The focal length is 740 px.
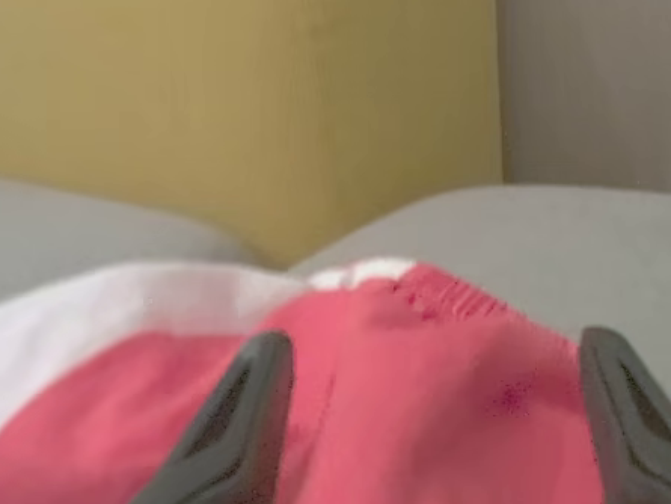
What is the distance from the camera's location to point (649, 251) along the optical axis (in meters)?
0.36

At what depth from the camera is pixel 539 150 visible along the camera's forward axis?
834mm

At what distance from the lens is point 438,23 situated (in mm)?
671

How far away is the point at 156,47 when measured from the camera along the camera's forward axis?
0.69m

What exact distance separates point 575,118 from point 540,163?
69 millimetres

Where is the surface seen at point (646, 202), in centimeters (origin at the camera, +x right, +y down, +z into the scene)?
(18.4, -3.0, 41.9)

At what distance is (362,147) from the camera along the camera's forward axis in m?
0.65

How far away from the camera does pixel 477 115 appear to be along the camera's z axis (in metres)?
0.75

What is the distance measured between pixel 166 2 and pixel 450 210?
34.2cm

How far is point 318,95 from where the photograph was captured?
0.62 meters

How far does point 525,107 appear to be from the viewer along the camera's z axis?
82.2 cm

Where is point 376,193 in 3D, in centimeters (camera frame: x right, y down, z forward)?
(3.8, -5.2, 66.7)

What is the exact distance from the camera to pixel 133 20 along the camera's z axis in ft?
2.28

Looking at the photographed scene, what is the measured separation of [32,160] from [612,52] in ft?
2.15

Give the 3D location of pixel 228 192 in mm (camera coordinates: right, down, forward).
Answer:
(-95, -54, 700)
